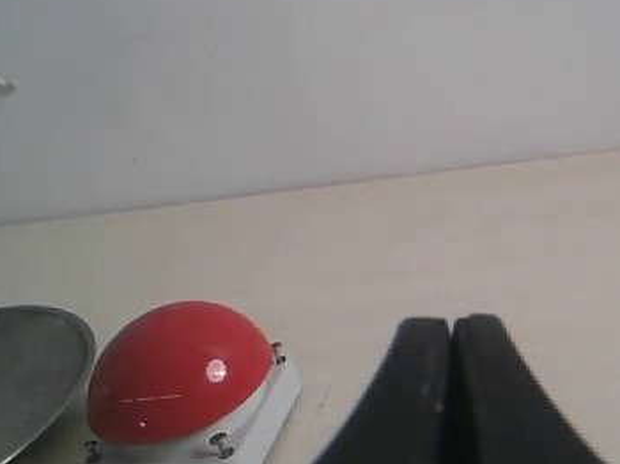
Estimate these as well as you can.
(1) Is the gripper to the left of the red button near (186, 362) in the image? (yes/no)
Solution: no
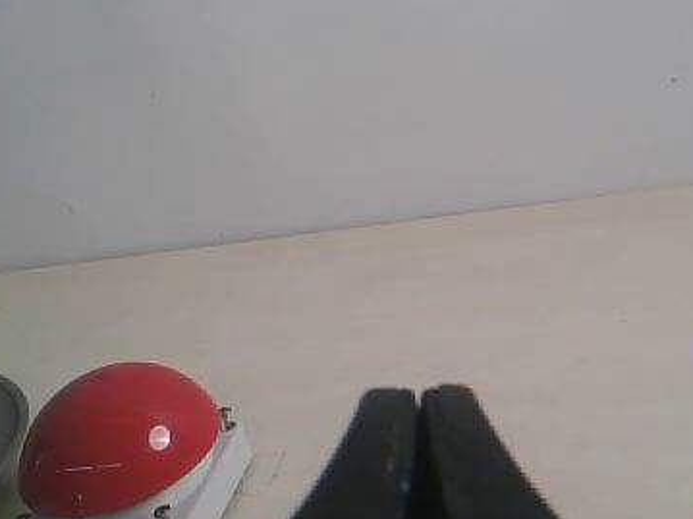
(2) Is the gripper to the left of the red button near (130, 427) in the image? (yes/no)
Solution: no
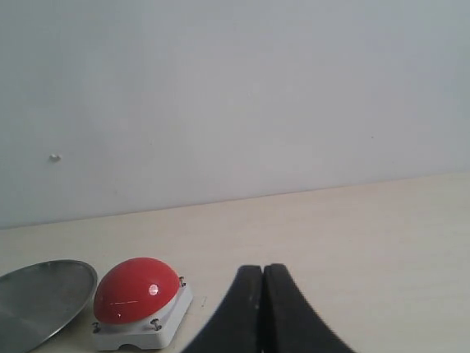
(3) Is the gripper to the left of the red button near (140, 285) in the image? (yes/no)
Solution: no
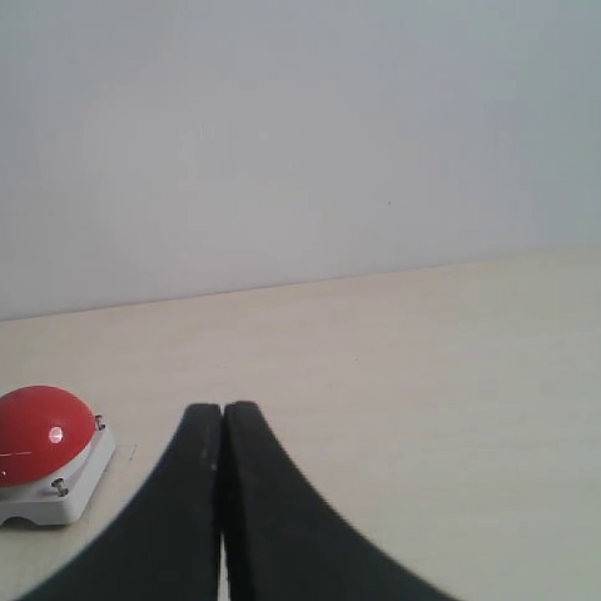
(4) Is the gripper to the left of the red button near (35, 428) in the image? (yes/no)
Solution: no
